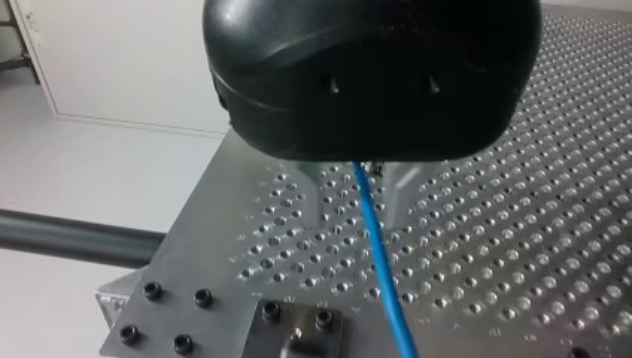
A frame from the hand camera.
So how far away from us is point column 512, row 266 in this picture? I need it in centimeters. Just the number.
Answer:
30
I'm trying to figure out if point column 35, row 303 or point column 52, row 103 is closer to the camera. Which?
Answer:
point column 35, row 303
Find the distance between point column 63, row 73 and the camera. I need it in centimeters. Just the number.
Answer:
155
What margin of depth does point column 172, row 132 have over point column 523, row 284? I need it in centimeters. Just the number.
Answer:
134
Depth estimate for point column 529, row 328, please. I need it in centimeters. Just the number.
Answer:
26
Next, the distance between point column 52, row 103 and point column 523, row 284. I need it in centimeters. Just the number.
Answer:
178
